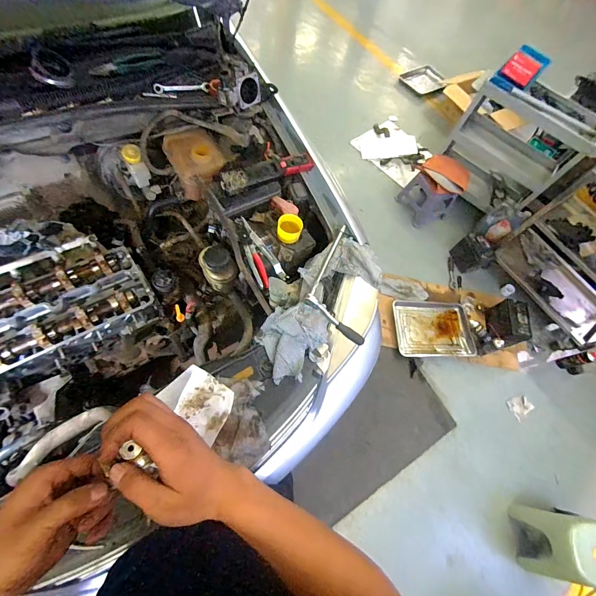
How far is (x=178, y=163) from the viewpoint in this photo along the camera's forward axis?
34.20 inches

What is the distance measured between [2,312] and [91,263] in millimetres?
219

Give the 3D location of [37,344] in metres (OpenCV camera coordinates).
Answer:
(-0.607, 0.109, 0.715)

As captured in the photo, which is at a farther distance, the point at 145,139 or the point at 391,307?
the point at 391,307

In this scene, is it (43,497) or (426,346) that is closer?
(43,497)

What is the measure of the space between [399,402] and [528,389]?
2.565 ft

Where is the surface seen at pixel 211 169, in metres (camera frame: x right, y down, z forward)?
(-0.246, -0.366, 0.878)

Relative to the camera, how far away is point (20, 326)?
0.744 m

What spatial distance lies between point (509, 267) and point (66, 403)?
95.81 inches

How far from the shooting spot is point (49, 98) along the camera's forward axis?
0.758 m

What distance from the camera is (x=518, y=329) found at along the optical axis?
5.644 feet

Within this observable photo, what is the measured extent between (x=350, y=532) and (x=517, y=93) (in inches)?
95.78

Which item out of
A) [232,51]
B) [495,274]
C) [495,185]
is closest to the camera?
[232,51]

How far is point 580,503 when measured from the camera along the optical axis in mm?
1508

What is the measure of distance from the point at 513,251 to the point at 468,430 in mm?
1232

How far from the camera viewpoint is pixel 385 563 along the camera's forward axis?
1.320 m

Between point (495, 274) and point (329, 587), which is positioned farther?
point (495, 274)

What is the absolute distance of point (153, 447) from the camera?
0.287 metres

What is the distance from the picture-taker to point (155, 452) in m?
0.286

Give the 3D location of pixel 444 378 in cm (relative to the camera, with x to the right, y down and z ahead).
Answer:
(82.8, 45.6, 173.3)

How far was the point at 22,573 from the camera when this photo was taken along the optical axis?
0.906ft

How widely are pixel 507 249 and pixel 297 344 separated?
198.0cm

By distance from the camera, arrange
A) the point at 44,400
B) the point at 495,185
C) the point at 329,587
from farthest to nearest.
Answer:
the point at 495,185, the point at 44,400, the point at 329,587
